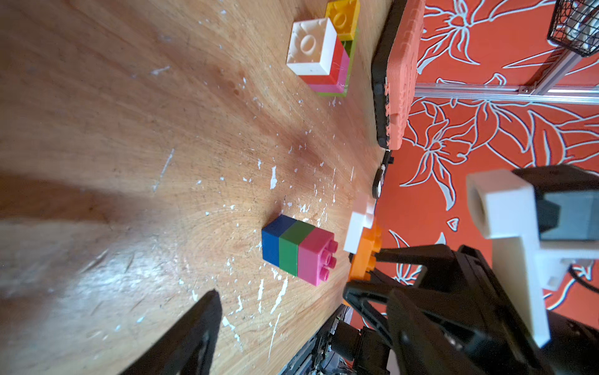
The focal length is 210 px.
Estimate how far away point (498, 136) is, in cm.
69.6
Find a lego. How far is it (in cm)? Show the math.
Pixel: (313, 41)
Edge pixels: (290, 42), (334, 50)
Size in the image = sqrt((334 - 290)^2 + (50 - 42)^2) = 45 px
Physical size ≈ 3.6 cm
Depth = focal length * physical size / size in the image = 210 * 3.6 / 45 = 16.8 cm
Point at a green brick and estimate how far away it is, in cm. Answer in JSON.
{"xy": [290, 240], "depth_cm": 17.6}
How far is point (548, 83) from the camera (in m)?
0.59
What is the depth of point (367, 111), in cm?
41.9
